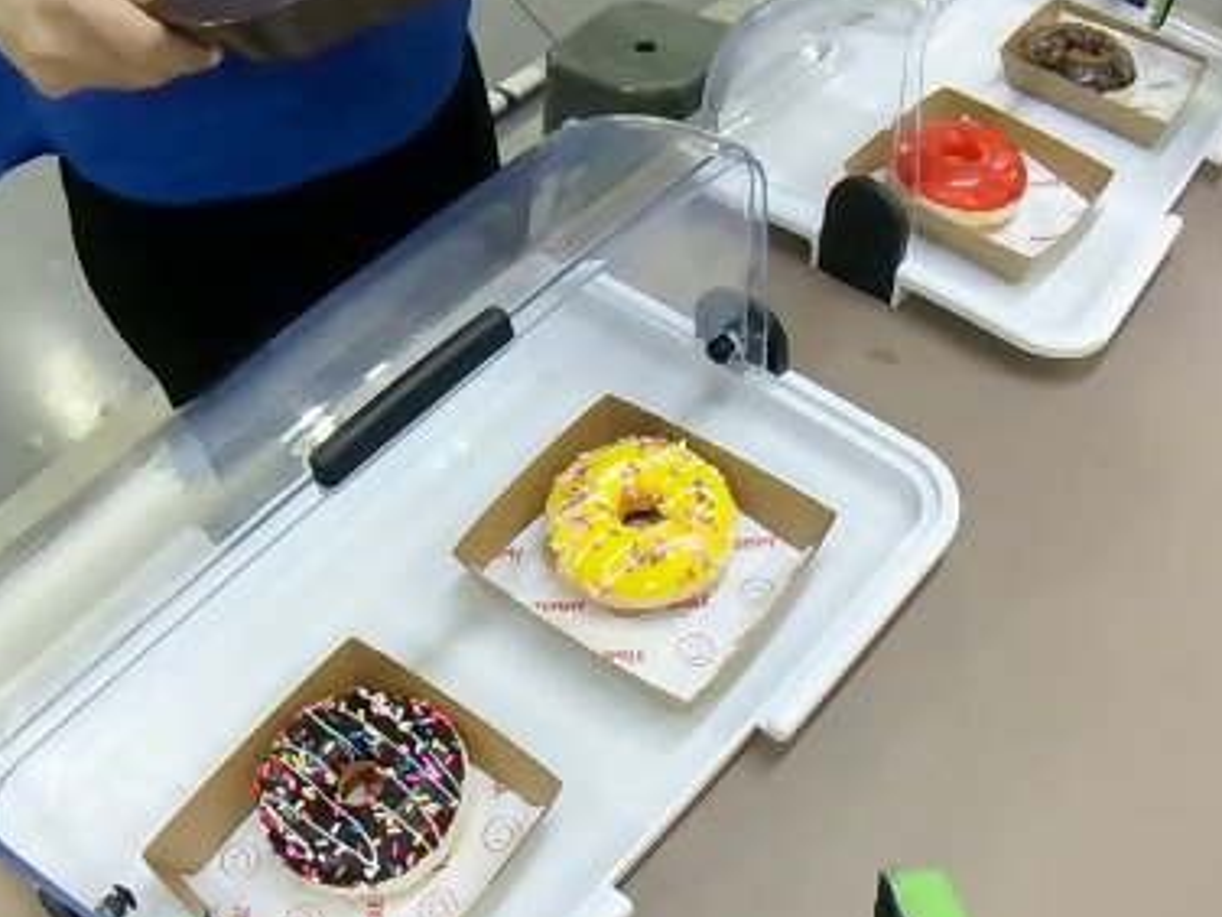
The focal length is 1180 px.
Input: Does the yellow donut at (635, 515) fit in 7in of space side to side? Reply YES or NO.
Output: YES
